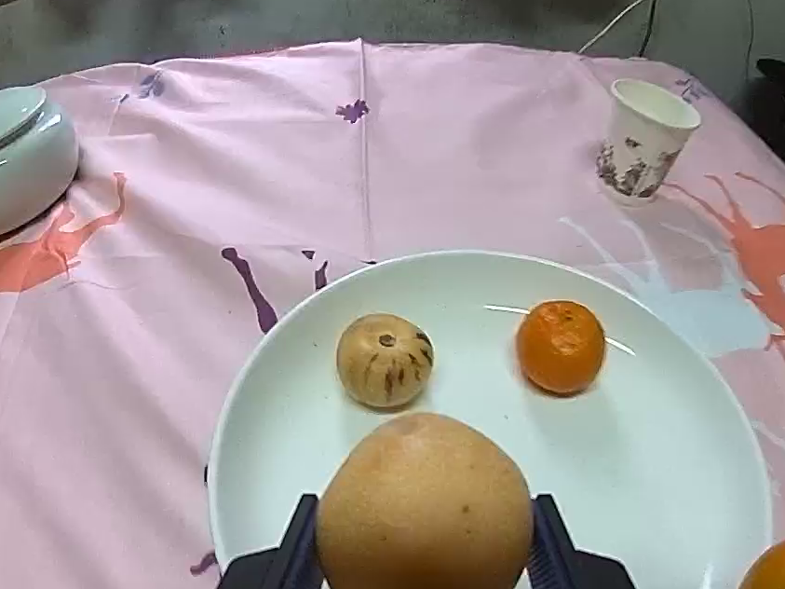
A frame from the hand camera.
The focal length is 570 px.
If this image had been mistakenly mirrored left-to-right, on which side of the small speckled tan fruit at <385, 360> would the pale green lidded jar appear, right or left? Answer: Right.
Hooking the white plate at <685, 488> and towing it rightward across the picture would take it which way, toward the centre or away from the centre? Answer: Away from the centre.
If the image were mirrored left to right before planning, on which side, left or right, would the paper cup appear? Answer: Left.
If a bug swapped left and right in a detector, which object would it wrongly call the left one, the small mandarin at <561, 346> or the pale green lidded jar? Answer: The small mandarin.
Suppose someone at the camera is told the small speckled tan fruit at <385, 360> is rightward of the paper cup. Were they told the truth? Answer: No.
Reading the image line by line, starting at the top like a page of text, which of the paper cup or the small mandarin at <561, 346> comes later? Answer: The small mandarin.
